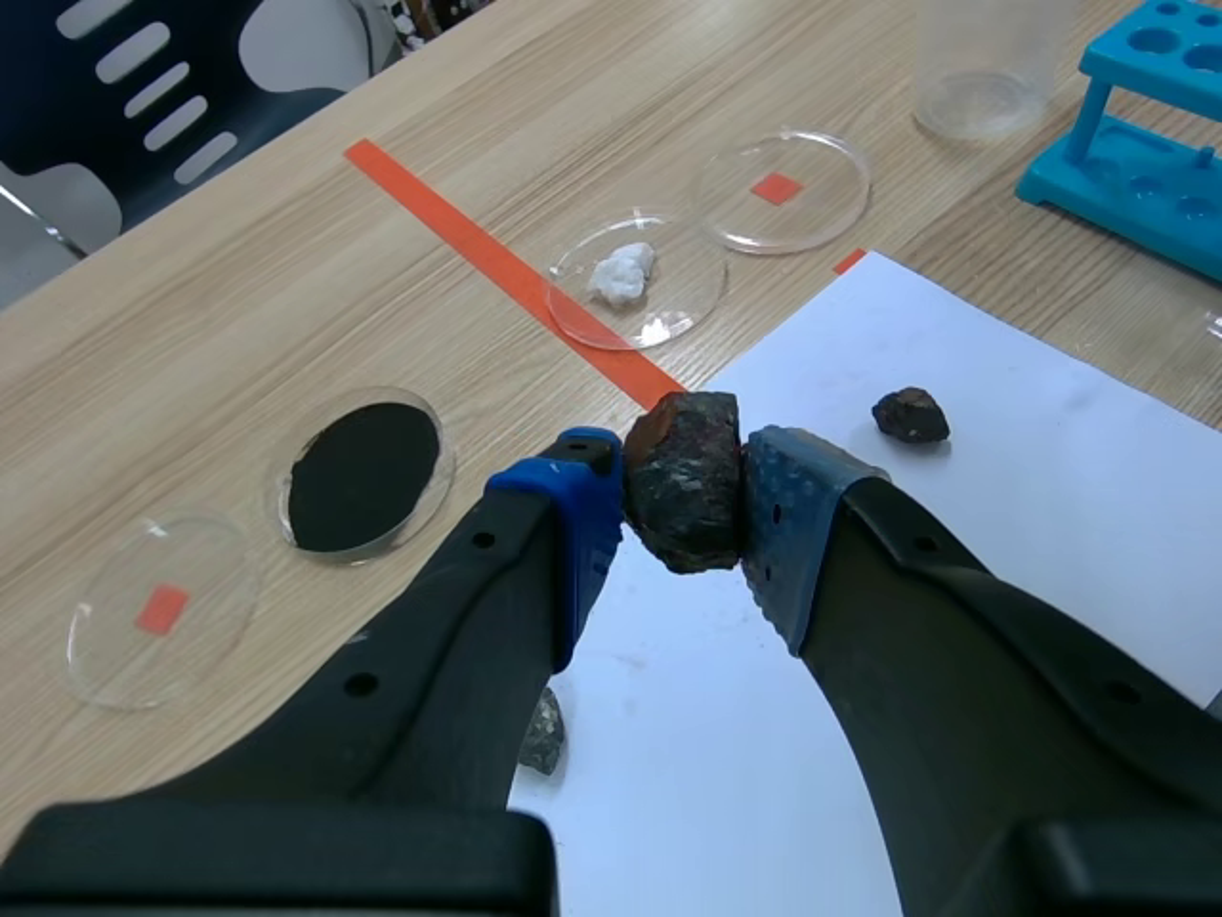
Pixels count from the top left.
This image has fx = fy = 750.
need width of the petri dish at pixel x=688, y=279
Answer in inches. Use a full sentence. The petri dish at pixel x=688, y=279 is approximately 3.4 inches in width.
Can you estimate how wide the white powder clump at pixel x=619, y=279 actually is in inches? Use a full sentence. The white powder clump at pixel x=619, y=279 has a width of 1.0 inches.
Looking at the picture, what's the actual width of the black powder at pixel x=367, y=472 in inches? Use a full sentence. The black powder at pixel x=367, y=472 is roughly 3.0 inches across.
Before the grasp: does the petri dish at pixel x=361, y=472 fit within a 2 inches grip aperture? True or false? False.
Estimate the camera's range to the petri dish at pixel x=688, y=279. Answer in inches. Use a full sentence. The distance between the camera and the petri dish at pixel x=688, y=279 comes out to 14.5 inches.
